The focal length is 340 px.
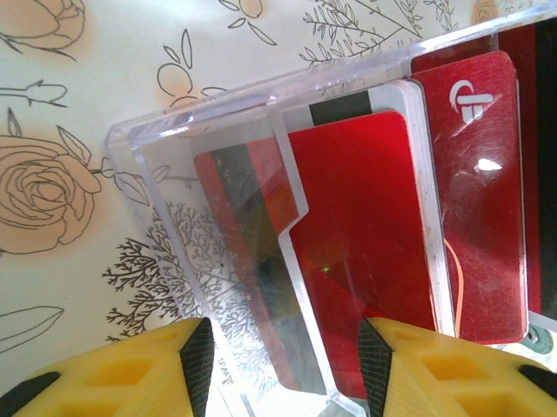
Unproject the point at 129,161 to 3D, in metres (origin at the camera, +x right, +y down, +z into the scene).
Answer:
(-0.039, -0.012, 0.087)

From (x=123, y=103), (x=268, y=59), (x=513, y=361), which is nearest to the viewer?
(x=513, y=361)

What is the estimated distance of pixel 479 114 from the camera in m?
0.083

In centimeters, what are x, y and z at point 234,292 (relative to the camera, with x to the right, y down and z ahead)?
(-1.5, 2.7, 11.0)

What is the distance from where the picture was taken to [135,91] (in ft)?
0.283

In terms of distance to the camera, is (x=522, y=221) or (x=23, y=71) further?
(x=522, y=221)

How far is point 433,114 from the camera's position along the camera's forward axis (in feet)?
0.271

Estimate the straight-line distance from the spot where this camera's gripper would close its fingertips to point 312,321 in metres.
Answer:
0.008

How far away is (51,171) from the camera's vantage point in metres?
0.077

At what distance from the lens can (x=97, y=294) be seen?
0.085 metres

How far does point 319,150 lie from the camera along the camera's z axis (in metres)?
0.075

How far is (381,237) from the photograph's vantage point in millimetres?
77

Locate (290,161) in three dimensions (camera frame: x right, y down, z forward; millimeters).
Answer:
(2, -11, 79)

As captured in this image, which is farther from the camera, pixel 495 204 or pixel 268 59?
pixel 268 59

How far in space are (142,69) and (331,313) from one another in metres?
0.081

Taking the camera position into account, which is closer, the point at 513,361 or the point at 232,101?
the point at 513,361

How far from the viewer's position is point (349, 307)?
87 millimetres

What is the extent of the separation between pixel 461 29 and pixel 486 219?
0.152 meters

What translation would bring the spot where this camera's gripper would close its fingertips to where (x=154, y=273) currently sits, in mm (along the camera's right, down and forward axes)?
(-37, -16, 0)

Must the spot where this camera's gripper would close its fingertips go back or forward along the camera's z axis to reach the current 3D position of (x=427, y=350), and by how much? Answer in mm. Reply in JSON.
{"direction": "back", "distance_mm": 25}

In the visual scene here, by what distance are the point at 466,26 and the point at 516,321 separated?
0.173 metres

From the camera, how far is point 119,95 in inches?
3.32

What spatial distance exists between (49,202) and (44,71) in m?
0.029

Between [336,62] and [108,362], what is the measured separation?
0.122 metres

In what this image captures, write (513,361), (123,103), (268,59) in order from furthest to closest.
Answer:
(268,59) → (123,103) → (513,361)

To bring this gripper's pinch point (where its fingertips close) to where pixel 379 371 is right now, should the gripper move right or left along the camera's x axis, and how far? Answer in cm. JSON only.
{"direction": "right", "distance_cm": 2.1}

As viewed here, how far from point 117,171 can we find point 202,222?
28mm
